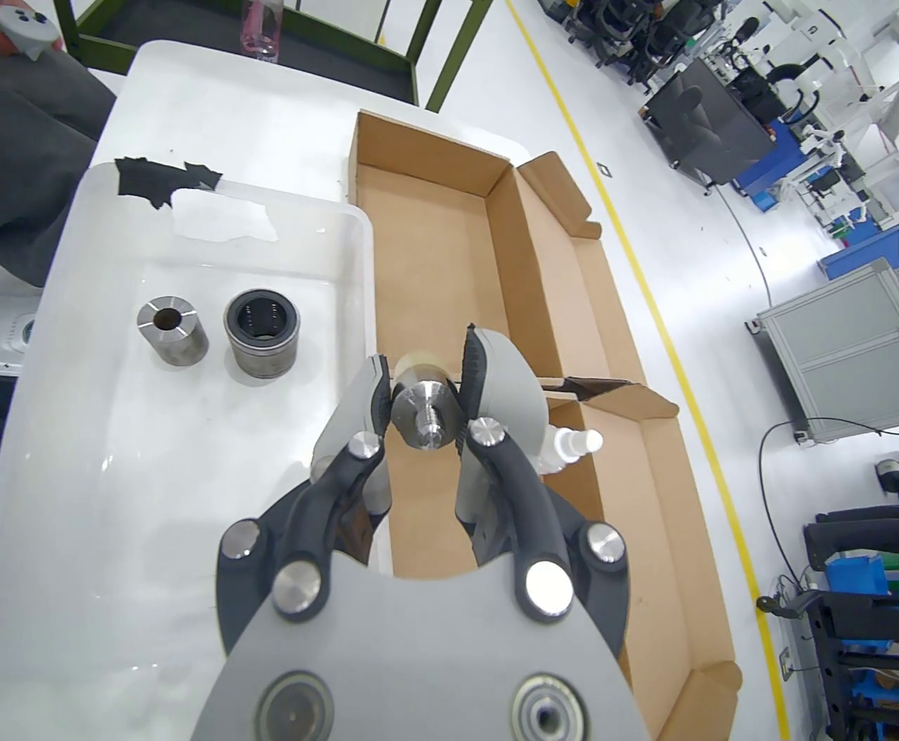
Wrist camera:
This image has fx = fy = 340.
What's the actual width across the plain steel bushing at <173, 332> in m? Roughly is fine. 0.04
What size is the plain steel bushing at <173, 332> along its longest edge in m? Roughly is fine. 0.06
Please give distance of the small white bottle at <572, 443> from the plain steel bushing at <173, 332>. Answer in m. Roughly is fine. 0.30
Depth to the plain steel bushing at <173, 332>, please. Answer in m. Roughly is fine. 0.24
